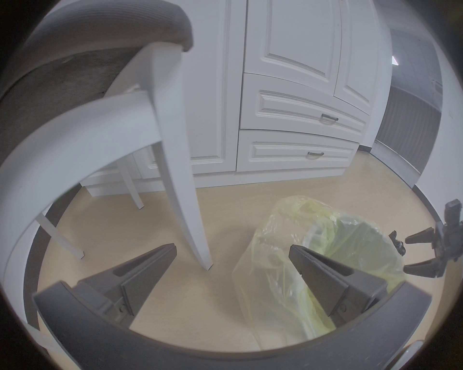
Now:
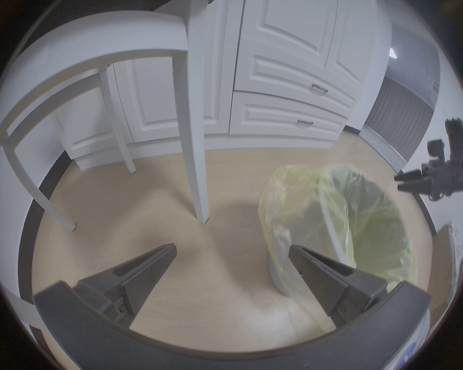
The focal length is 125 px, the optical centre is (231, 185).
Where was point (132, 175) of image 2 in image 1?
[140, 210]
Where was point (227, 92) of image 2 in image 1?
[233, 131]
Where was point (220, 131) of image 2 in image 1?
[227, 169]
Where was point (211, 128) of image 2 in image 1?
[218, 166]
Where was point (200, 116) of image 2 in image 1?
[193, 198]
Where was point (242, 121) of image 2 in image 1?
[249, 158]
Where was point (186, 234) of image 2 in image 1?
[189, 280]
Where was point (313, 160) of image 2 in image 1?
[324, 192]
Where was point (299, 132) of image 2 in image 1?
[309, 164]
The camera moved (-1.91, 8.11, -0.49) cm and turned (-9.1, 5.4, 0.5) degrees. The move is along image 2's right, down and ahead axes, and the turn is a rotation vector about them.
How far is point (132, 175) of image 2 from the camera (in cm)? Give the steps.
In image 1: (140, 210)
Lens distortion: too large to triangulate
Estimated depth ≈ 42.1 cm
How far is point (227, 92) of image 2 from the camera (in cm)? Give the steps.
In image 1: (233, 131)
Lens distortion: too large to triangulate
Estimated depth ≈ 38.5 cm
